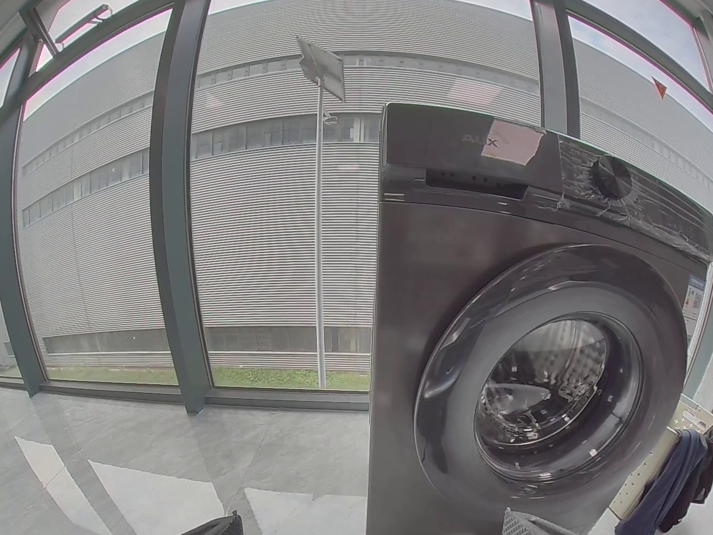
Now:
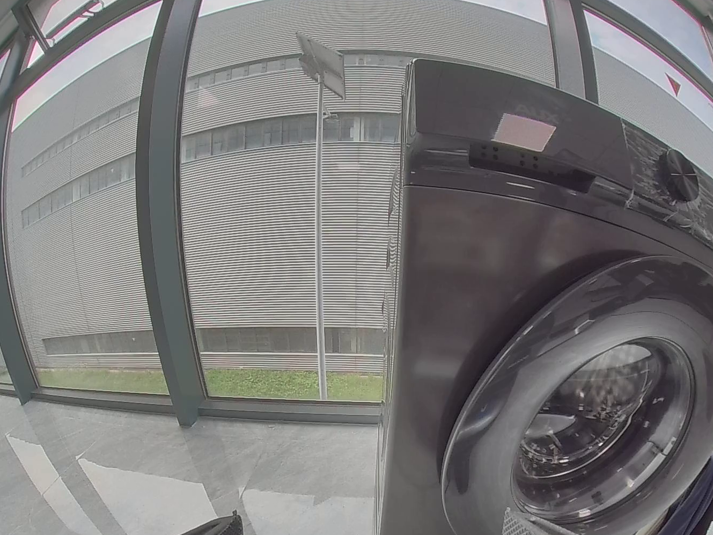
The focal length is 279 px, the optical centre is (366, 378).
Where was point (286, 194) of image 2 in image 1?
[288, 197]
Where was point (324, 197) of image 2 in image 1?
[324, 196]
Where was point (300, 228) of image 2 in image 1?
[300, 226]
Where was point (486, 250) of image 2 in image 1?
[442, 249]
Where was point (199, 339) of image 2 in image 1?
[205, 333]
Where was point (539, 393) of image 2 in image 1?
[490, 359]
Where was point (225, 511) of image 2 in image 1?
[228, 491]
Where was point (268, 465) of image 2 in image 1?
[270, 446]
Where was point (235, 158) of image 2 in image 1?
[237, 158]
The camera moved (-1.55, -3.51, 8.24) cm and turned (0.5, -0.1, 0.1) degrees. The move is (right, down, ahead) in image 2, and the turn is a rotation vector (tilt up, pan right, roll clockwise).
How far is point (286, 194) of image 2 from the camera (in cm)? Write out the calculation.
In image 1: (288, 197)
Lens distortion: too large to triangulate
Estimated depth ≈ 82.6 cm
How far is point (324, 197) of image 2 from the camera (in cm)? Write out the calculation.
In image 1: (324, 196)
Lens distortion: too large to triangulate
Estimated depth ≈ 83.1 cm
